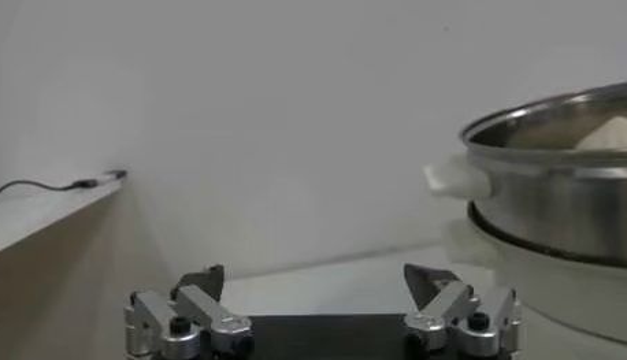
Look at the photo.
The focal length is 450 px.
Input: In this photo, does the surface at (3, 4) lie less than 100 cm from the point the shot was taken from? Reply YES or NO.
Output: YES.
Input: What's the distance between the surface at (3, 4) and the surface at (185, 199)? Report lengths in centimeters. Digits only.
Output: 42.3
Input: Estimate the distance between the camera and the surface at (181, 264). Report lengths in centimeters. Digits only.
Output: 77.0
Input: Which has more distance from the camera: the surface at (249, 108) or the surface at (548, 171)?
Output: surface at (249, 108)
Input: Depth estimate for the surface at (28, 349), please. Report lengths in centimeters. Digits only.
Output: 82.5
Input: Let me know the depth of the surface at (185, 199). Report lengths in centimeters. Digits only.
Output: 73.9
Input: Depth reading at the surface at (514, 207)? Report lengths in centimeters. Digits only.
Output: 32.8
